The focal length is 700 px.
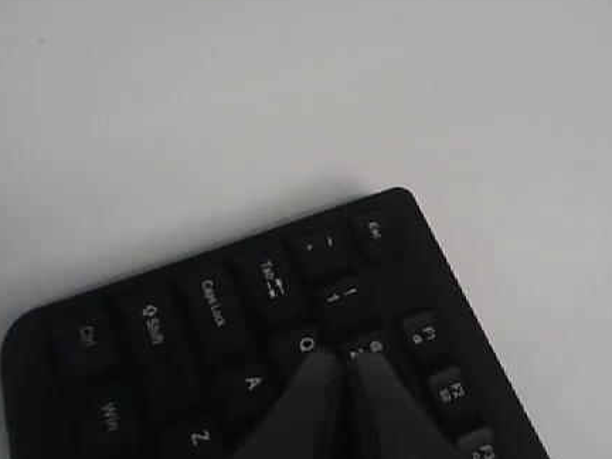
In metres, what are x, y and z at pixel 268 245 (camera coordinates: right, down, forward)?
(-0.012, 0.005, 0.227)

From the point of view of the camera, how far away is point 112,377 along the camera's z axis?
20.5 centimetres

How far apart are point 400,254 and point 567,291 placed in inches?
2.63

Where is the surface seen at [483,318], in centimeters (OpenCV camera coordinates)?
(6.2, 3.1, 24.1)

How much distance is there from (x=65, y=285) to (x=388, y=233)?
4.29 inches

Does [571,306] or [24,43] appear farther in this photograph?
[24,43]

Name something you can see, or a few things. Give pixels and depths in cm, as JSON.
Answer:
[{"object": "keyboard", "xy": [95, 359], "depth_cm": 20.6}]

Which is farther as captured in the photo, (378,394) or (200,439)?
(200,439)

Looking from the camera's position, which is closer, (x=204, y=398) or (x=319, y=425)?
(x=319, y=425)

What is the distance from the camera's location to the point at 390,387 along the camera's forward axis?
0.10 m

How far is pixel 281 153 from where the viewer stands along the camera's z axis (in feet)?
0.88

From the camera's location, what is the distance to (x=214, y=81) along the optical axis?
0.917 ft

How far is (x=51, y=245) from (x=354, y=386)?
0.561 ft

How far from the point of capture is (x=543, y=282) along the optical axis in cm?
24.8

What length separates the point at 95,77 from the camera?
10.89 inches

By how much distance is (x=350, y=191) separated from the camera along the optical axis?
0.857 feet

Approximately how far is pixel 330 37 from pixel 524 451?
7.08 inches

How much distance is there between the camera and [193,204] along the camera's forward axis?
254 millimetres
